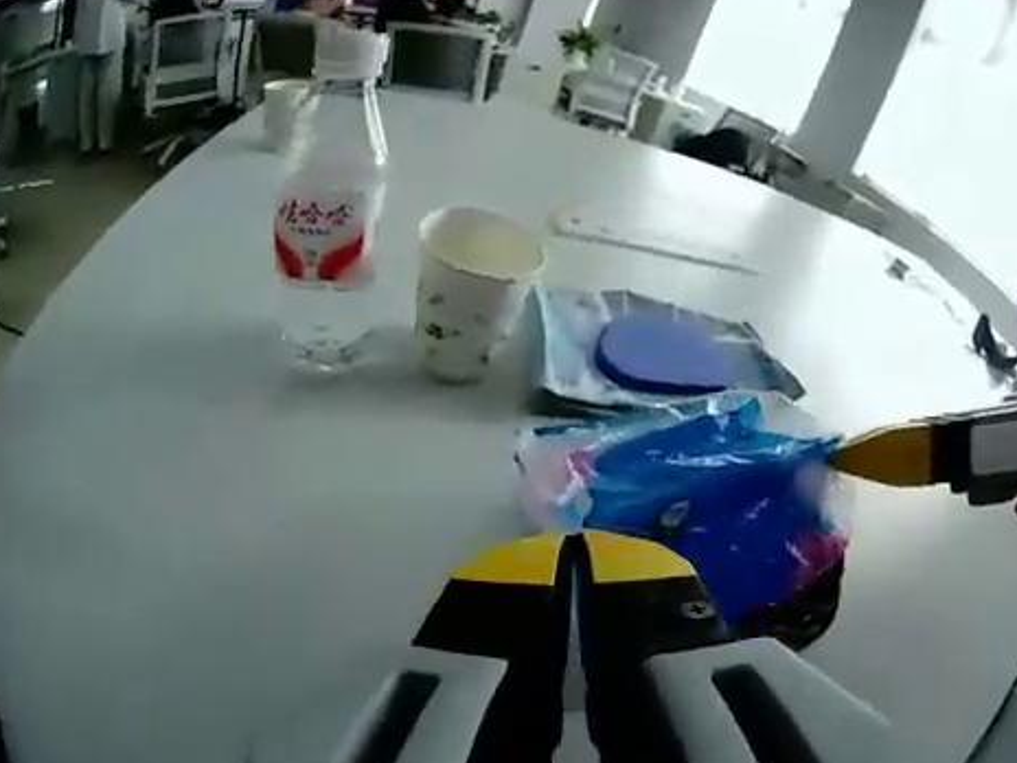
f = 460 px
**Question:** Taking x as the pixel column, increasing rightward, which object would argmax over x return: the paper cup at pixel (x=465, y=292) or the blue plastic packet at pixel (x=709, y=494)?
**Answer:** The blue plastic packet.

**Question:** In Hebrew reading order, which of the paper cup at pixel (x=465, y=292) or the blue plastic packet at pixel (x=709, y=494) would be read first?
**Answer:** The blue plastic packet.

